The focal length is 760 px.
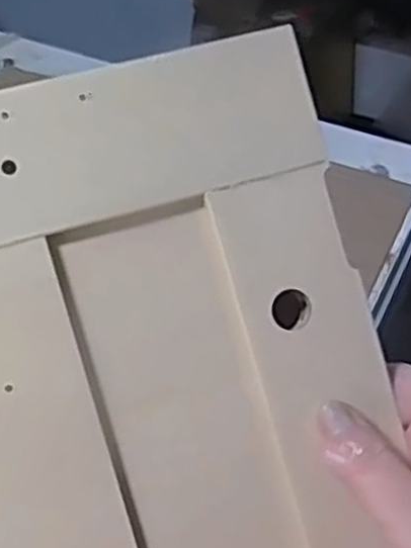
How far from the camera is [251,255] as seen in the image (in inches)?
10.65

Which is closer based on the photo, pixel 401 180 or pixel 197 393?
pixel 197 393

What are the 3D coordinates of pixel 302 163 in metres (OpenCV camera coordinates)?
(0.034, -0.039, 0.275)

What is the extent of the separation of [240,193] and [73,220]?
2.34 inches

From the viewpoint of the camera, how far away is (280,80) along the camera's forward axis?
0.276 meters

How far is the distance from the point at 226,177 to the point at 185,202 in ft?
0.055

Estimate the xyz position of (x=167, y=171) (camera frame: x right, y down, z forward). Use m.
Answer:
(-0.013, -0.035, 0.267)

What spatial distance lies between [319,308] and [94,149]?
9.7cm

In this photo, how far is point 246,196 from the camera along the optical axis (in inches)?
10.70

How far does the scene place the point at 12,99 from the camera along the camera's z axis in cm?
25.5

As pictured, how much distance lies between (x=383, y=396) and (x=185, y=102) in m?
0.128

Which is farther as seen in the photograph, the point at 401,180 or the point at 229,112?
the point at 401,180

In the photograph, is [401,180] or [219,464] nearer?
[219,464]

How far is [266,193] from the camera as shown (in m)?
0.273

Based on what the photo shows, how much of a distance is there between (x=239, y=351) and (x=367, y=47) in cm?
195.9

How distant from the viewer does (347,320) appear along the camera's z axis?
0.910 feet

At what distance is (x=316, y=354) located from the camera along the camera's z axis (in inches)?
10.76

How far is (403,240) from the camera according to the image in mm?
960

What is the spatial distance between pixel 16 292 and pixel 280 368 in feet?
0.314

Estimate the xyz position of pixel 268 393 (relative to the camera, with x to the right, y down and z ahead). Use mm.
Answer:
(22, 43, 269)

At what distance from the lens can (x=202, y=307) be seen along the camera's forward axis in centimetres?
26.6
